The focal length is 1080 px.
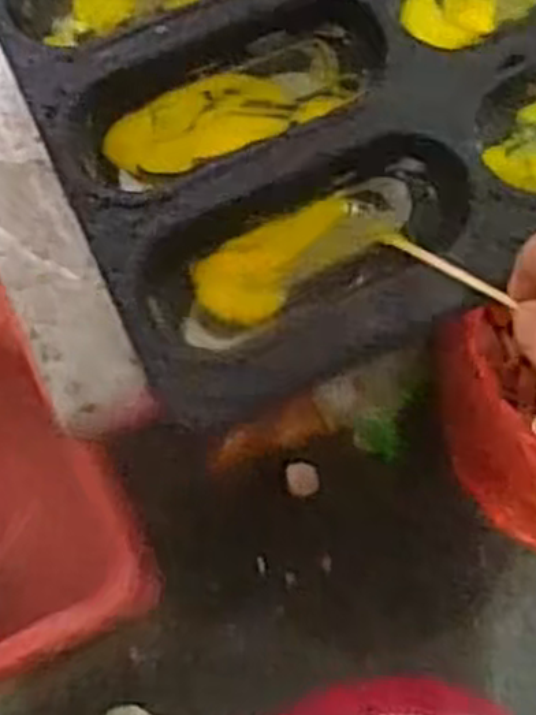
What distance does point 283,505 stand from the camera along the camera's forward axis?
131.5cm

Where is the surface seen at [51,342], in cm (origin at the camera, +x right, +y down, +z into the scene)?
(-11.7, -1.0, 58.9)

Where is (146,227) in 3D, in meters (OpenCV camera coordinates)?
(-0.062, -0.067, 0.547)

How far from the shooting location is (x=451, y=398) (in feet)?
3.672

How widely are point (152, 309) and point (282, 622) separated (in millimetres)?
824

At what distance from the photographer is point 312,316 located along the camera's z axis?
595 mm

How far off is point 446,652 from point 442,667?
0.056 ft

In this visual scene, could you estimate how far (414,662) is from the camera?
1.301 metres

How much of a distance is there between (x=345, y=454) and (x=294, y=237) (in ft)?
2.439

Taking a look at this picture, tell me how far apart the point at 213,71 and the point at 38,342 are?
0.183 m

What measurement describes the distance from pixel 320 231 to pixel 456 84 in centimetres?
11.7

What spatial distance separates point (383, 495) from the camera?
1307mm

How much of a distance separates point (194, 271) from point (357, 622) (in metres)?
0.820

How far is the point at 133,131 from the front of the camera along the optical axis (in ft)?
1.968

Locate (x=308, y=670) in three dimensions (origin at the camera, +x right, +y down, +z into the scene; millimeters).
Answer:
(45, 347, 1310)

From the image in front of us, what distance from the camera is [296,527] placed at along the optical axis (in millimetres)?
1317

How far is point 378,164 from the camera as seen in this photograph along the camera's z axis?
23.26 inches

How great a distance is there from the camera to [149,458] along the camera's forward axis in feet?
4.227
